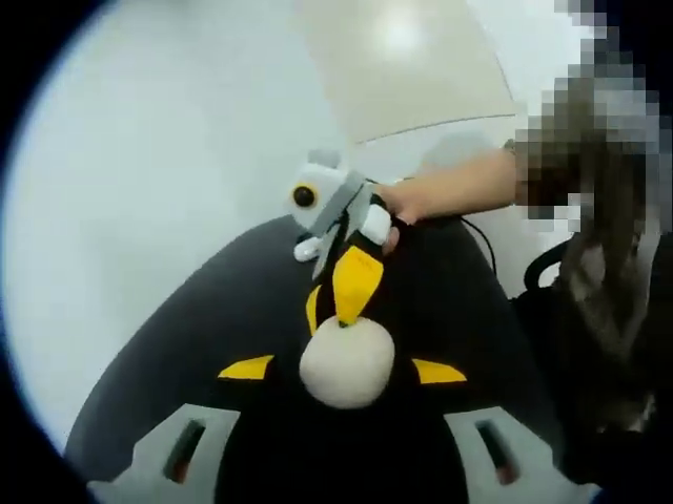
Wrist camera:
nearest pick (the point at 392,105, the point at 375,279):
The point at 375,279.
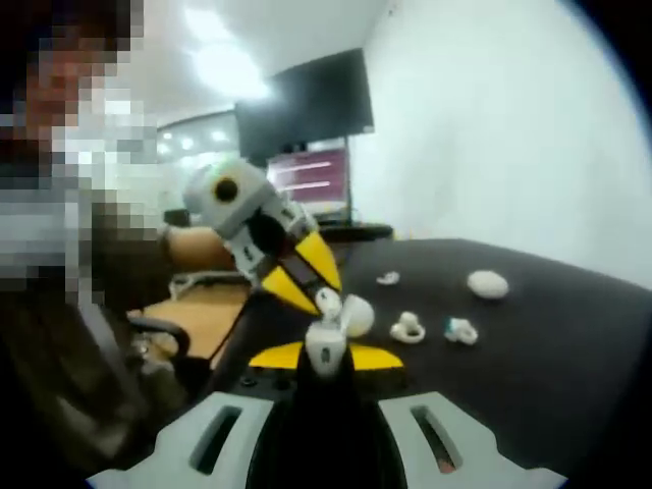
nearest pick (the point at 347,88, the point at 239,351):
The point at 239,351.
